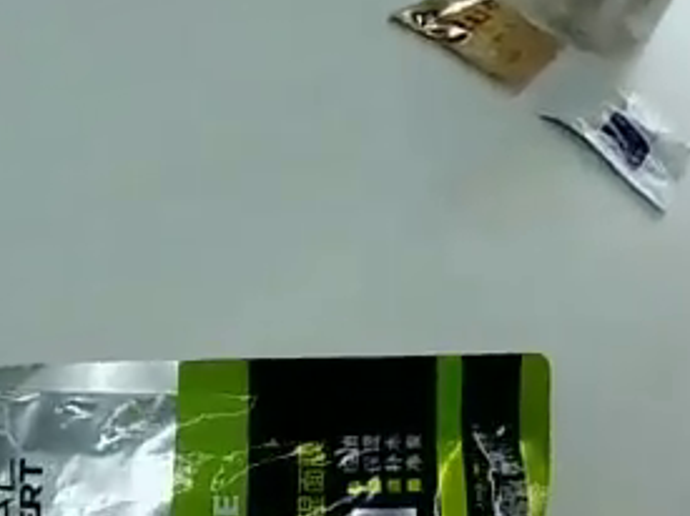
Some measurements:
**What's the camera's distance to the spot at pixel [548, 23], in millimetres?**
Its depth is about 230mm.

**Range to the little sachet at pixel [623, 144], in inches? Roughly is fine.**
That's 8in.

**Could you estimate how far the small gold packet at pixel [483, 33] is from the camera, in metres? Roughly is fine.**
Close to 0.22m.

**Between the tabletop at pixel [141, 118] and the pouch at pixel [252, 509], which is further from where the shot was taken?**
The tabletop is further.

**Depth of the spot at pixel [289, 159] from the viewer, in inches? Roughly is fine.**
It's about 7in away.

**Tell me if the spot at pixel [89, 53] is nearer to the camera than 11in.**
yes

